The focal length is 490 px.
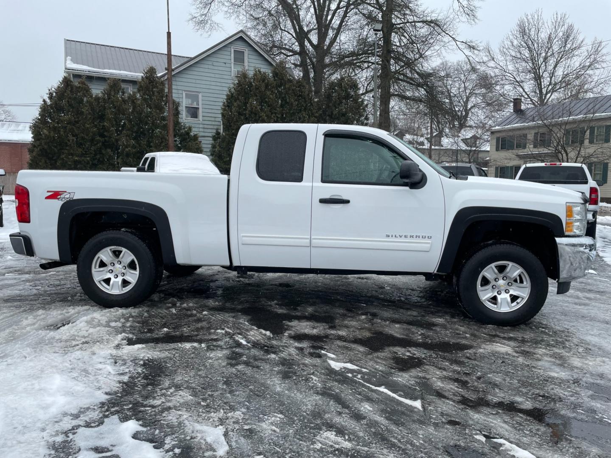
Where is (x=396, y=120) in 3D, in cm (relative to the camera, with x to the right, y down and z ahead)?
(801, -953, 4272)

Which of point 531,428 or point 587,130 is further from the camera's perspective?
point 587,130

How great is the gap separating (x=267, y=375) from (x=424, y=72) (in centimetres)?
2151

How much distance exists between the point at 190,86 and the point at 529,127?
24.6m

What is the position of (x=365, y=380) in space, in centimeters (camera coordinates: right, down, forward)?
(44, 111, 357)

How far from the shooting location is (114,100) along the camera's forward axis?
766 inches

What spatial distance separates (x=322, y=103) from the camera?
2155 cm

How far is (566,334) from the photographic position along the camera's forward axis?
4.73 metres

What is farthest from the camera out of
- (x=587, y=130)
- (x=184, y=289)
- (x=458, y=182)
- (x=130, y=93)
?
(x=587, y=130)

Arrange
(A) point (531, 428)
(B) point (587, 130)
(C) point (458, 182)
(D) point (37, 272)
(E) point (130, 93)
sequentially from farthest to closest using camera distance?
(B) point (587, 130), (E) point (130, 93), (D) point (37, 272), (C) point (458, 182), (A) point (531, 428)

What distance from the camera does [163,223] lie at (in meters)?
5.04

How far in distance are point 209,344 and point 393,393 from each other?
1697 mm

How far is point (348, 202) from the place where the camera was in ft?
16.0

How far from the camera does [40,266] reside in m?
5.46

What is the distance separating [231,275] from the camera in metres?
7.37

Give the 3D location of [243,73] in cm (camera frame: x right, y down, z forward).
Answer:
(-261, -658, 2062)

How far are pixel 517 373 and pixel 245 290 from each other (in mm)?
3515

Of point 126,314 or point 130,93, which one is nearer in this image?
point 126,314

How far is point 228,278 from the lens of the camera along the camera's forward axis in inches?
279

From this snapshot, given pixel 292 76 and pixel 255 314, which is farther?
pixel 292 76

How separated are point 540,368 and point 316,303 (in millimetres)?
2537

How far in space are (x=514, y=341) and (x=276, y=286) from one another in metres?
3.10

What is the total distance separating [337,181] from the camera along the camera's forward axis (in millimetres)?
4953
